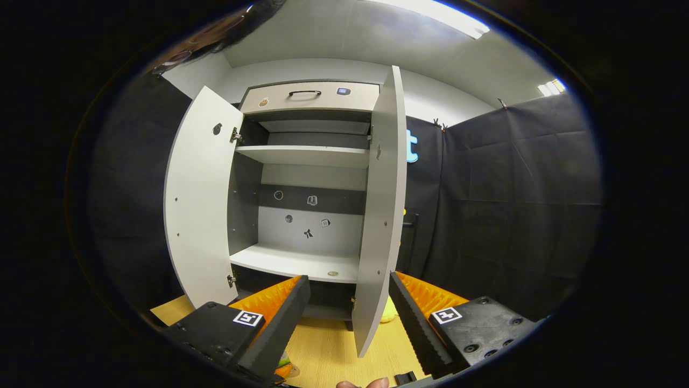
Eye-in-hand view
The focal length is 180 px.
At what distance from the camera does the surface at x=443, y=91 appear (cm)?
171.8 cm, roughly.
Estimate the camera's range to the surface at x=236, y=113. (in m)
About 0.443 m.
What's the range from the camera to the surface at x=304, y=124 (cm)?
67.6 cm.
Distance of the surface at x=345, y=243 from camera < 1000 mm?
Yes
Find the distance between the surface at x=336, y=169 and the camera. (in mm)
That's 813 mm.
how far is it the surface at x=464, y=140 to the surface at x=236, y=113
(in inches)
Somewhere around 52.6 in.
